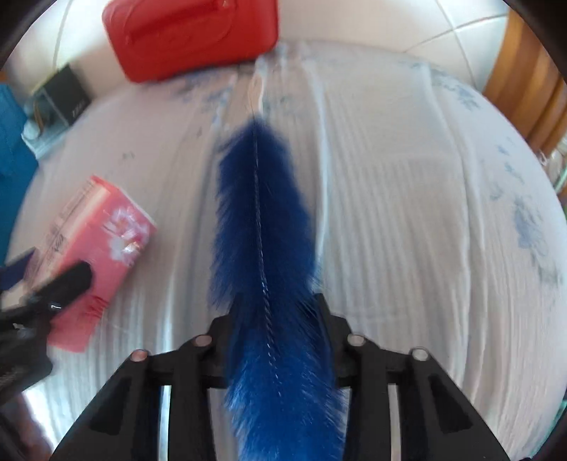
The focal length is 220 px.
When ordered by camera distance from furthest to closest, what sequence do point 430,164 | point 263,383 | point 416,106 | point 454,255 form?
1. point 416,106
2. point 430,164
3. point 454,255
4. point 263,383

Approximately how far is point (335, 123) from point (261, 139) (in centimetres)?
5.8

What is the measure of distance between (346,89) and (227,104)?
0.375 ft

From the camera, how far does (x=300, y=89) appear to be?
0.17 m

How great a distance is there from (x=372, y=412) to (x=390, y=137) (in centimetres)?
16.7

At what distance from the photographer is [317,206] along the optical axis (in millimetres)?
116

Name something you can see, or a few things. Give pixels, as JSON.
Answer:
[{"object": "tissue pack", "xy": [103, 230]}, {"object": "blue bottle brush", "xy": [262, 212]}]

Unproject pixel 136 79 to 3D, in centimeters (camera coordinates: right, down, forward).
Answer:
(-23.7, -26.3, 22.6)

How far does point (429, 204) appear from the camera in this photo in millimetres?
111

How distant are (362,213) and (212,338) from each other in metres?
0.10

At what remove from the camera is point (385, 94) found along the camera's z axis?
6.51 inches

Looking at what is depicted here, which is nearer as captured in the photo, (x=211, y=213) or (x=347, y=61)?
(x=211, y=213)

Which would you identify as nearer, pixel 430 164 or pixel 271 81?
pixel 430 164

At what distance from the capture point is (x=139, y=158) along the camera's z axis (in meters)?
0.15

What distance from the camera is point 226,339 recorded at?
74mm

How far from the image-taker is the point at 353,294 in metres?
0.10

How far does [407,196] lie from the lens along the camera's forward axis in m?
0.11

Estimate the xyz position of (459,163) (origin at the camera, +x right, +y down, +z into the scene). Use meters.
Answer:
(0.146, -0.062, 0.125)
